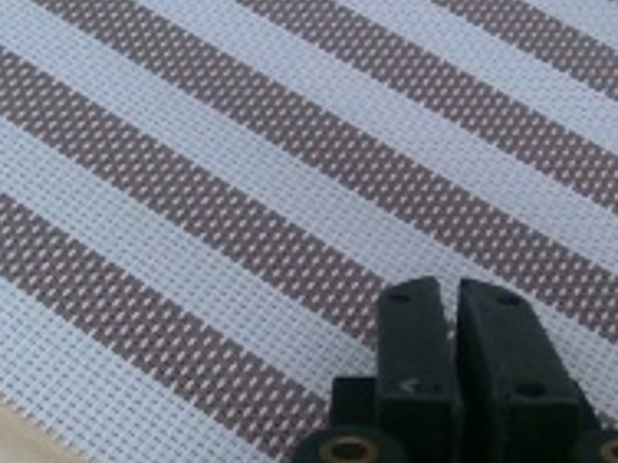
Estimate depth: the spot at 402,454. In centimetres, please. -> 6.6 cm
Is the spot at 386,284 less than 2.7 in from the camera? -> no
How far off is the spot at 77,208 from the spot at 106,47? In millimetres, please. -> 35 mm
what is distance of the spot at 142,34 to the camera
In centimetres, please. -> 14.5 cm
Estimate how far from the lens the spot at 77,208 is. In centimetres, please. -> 12.8 cm
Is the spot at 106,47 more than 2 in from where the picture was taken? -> yes
